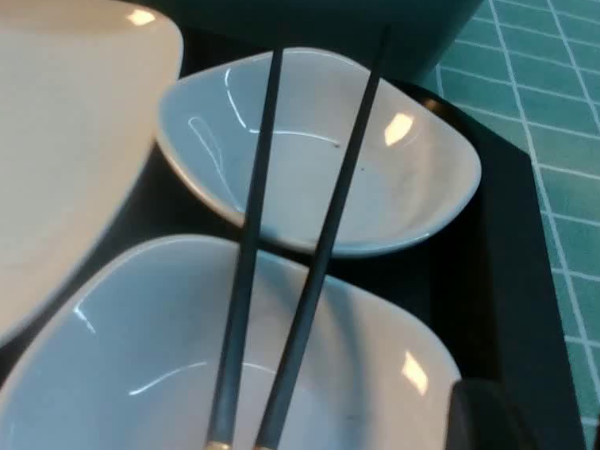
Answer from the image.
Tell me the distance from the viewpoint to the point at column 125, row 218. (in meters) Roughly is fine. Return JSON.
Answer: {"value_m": 0.28}
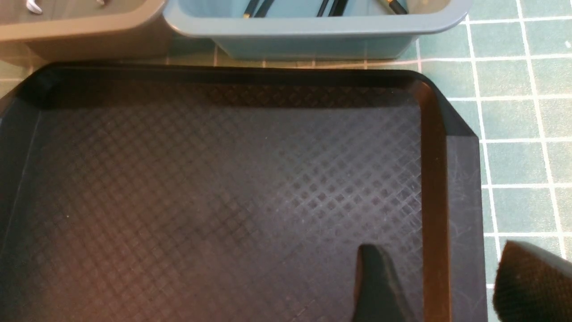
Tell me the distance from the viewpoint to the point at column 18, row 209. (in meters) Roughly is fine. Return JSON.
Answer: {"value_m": 0.37}
